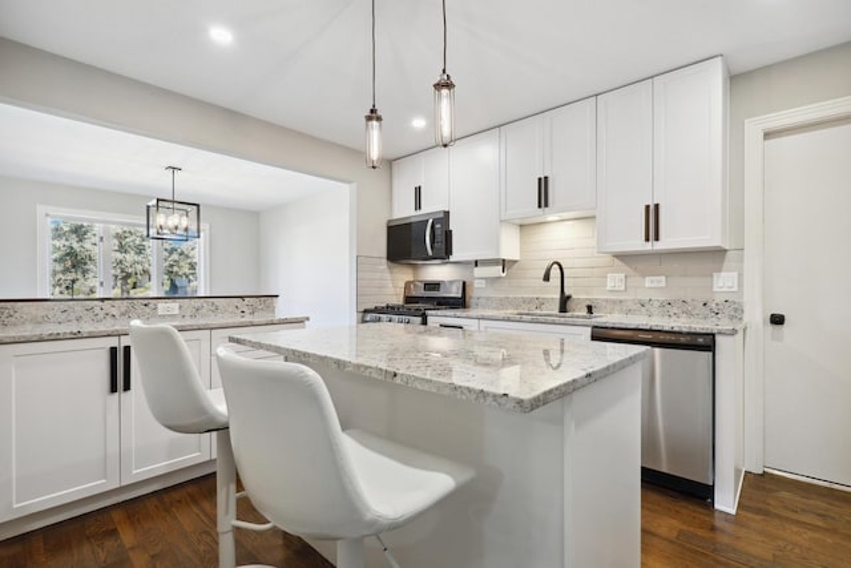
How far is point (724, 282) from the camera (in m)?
2.550
